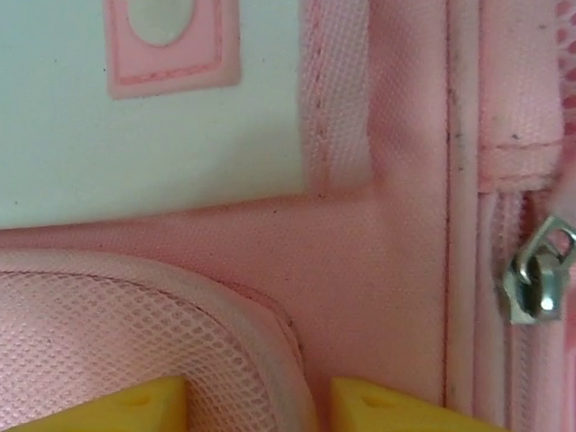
The vector from the surface at 153,230 to the surface at 321,304 has a length of 0.034 metres.
The segment joining the surface at 454,264 and the surface at 563,83 has a length of 0.032 metres.
The camera sees the surface at 153,230 at a depth of 0.086 metres.
The picture puts the surface at 561,234 at a depth of 0.075 metres.
Measured point to point, the surface at 351,44 and the surface at 561,234 are 0.044 metres apart.
Seen from the camera, the surface at 321,304 lies at a depth of 0.083 metres.
